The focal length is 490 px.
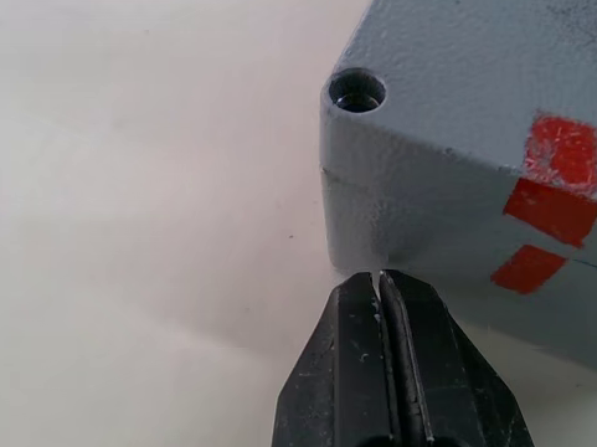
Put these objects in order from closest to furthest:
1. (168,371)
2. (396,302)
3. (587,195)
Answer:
(587,195), (396,302), (168,371)

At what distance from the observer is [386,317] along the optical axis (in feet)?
0.264

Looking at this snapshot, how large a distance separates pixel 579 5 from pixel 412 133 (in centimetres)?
3.9

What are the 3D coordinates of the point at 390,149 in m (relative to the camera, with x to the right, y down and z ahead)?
(0.012, -0.010, 0.063)

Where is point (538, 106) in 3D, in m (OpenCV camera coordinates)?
(0.032, -0.016, 0.064)

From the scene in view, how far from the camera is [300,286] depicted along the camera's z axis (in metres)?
0.109

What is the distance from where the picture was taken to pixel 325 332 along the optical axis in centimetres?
7.7

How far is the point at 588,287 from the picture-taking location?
7.1 cm

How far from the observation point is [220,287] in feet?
0.362

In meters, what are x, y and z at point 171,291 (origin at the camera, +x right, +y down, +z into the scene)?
(-0.028, 0.015, 0.111)

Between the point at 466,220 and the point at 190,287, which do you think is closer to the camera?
the point at 466,220

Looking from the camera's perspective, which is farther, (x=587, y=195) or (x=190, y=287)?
(x=190, y=287)

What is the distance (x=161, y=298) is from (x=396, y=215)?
0.061 metres

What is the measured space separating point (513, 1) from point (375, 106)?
0.029 meters

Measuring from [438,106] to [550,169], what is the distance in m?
0.016

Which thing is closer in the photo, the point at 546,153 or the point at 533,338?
the point at 546,153

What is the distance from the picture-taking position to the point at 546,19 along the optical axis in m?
0.071

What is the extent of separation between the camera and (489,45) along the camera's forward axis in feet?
0.219

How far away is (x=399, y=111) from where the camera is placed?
62 mm

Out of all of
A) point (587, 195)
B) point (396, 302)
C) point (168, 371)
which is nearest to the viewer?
point (587, 195)

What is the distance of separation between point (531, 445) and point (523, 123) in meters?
0.041

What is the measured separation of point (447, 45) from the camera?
67 mm
